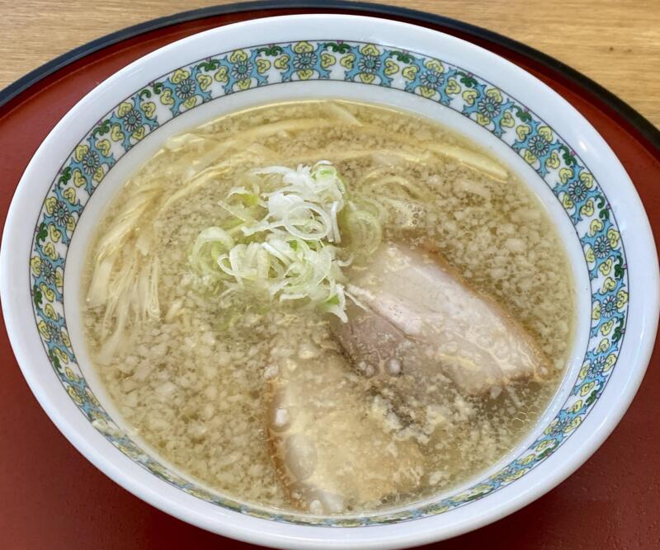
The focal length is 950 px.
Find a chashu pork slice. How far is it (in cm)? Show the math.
Pixel: (433, 325)
Endpoints: (349, 289), (547, 371)
Span in pixels = √((547 - 349)² + (371 - 289)²) = 214 px
Real span ≈ 6.8 cm
Depth = focal length × real span / span in pixels = 950 × 6.8 / 214 = 30.2 cm
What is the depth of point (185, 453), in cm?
27.7
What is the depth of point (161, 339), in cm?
29.7
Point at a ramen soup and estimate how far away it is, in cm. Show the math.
Pixel: (327, 305)
Endpoints: (83, 289), (572, 322)
Span in pixels = √((572 - 83)² + (322 - 289)²) = 490 px
Real span ≈ 15.7 cm
Depth = focal length × real span / span in pixels = 950 × 15.7 / 490 = 30.4 cm
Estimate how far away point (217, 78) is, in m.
0.333
